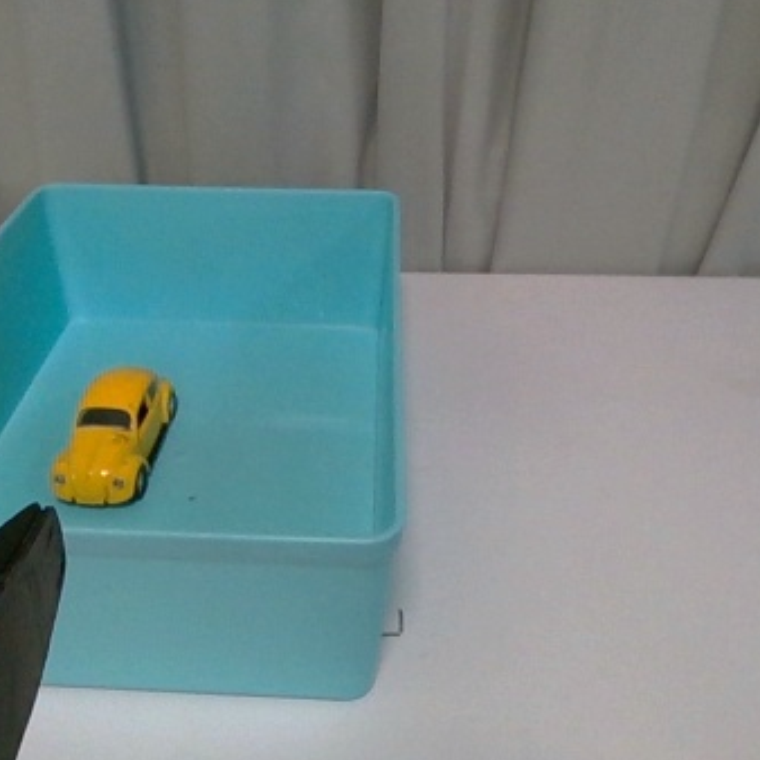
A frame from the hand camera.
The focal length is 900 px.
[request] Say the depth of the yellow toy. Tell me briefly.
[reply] From where the picture was taken, the yellow toy is about 18 in away.
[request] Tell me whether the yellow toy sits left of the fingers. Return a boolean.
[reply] True
